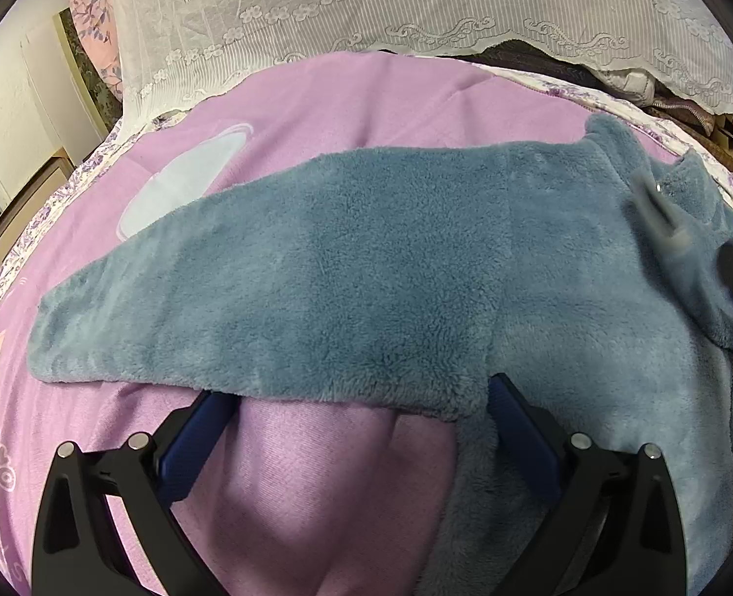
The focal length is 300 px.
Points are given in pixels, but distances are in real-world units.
The distance of the point at (x=341, y=182) from the point at (x=322, y=256) is about 4.5 cm.
The depth of the point at (x=377, y=88) is 25.0 cm.
From where the picture was taken, the point at (x=259, y=230) is about 13.2 cm away.
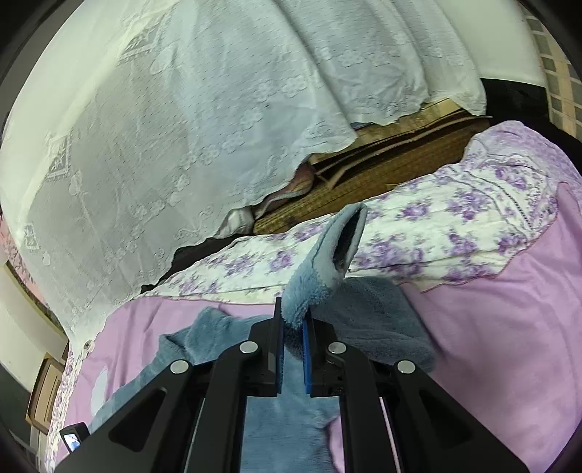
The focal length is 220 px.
The distance of the point at (x=323, y=99) from the point at (x=421, y=184) is about 23.2 cm.
The depth of the point at (x=130, y=245) is 56.2 cm.
From where the picture was taken, the point at (x=323, y=99) is about 34.2 cm away.
